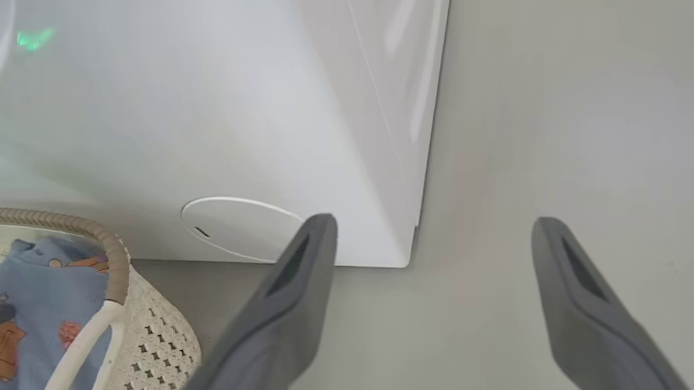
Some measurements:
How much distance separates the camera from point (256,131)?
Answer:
268 millimetres
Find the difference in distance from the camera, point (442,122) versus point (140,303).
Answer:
144 millimetres
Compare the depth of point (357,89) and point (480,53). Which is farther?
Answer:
point (480,53)
